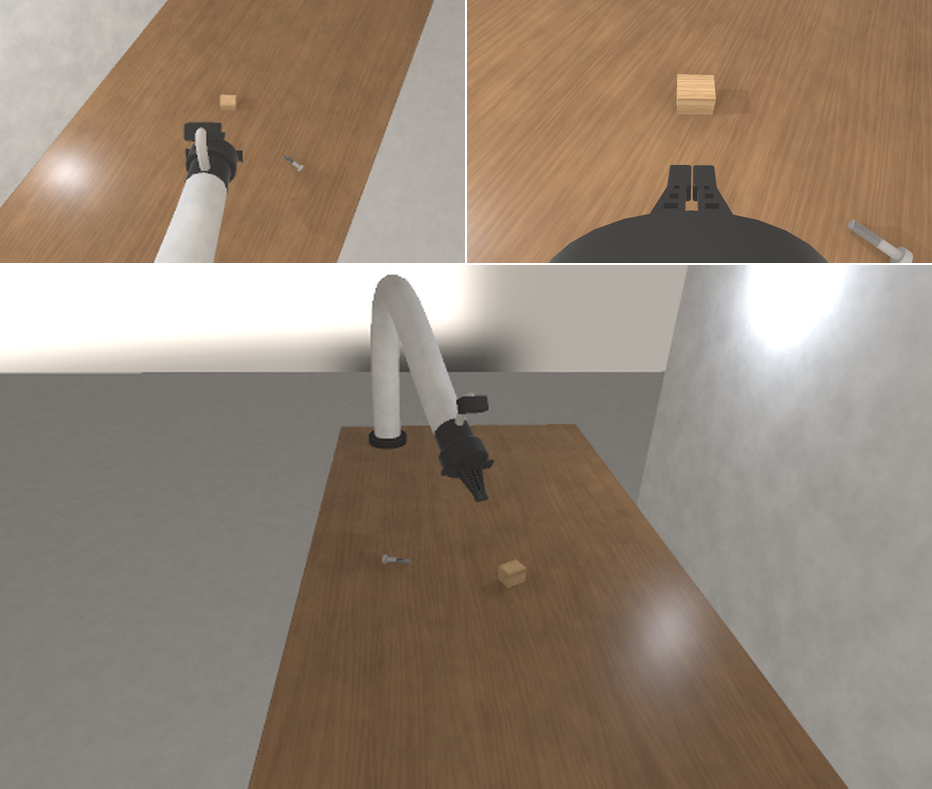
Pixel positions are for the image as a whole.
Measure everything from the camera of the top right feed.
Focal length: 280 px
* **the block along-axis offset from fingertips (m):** 0.115
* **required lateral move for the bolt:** right
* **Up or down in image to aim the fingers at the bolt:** down
